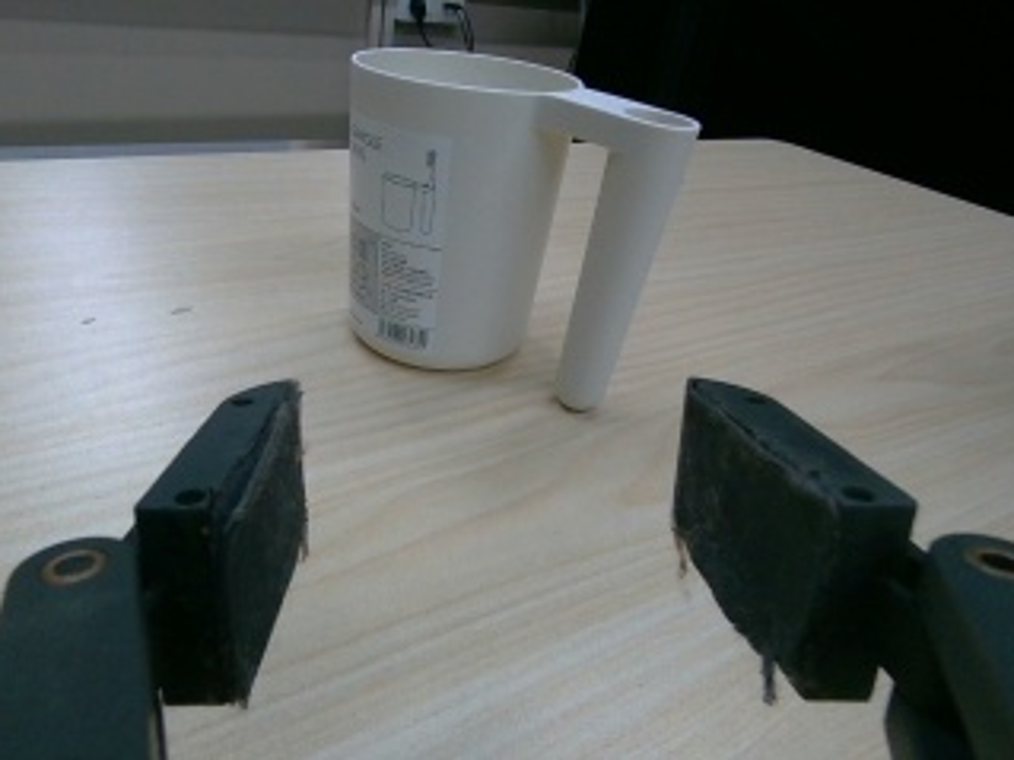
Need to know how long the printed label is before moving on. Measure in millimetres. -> The length of the printed label is about 72 millimeters.
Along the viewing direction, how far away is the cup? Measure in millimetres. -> The distance from the camera to the cup is 197 millimeters.
